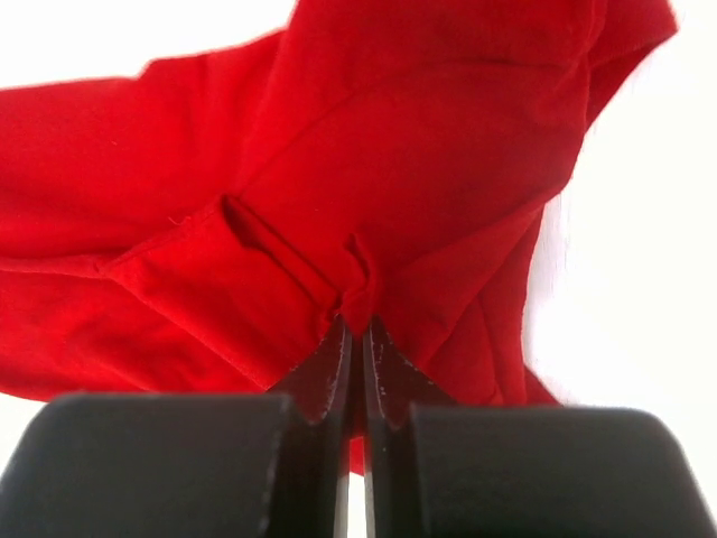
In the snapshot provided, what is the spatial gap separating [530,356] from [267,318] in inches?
4.47

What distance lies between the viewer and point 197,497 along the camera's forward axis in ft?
0.10

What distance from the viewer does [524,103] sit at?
147mm

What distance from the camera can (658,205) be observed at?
0.506ft

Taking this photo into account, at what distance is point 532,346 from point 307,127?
0.13 m

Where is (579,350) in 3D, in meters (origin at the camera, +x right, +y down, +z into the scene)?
(0.090, 0.031, 0.178)

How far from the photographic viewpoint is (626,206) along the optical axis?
158 millimetres

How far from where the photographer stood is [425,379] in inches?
3.49

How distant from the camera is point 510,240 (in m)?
0.16

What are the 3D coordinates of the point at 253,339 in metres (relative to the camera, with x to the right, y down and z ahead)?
(-0.046, 0.028, 0.189)

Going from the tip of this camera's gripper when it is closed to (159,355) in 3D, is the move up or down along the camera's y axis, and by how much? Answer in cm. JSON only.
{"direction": "down", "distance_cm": 2.3}

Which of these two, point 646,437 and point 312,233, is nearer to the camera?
point 646,437

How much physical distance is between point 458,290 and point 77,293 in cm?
19.2

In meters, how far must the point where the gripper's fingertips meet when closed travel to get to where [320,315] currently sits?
0.04

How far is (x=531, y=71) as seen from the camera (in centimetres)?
14.3

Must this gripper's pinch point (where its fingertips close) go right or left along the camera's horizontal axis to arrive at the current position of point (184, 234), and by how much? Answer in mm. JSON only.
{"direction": "left", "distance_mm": 76}

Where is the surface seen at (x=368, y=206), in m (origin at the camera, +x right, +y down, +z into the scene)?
(0.003, -0.026, 0.168)

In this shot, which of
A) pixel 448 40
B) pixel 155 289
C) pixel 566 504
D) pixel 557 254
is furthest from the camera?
pixel 155 289

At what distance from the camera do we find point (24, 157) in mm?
204

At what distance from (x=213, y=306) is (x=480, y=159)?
126 millimetres

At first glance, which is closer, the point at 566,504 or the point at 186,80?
the point at 566,504

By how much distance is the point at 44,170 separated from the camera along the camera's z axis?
8.00 inches

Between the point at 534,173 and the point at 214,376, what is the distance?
16.9 cm

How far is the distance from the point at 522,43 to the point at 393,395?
0.12 m

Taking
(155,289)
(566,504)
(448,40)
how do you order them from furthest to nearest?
(155,289), (448,40), (566,504)

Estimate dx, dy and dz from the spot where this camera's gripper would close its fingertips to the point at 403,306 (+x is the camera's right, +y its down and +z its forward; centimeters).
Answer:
(1.8, -0.5, 2.0)

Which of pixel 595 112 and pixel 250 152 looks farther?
pixel 250 152
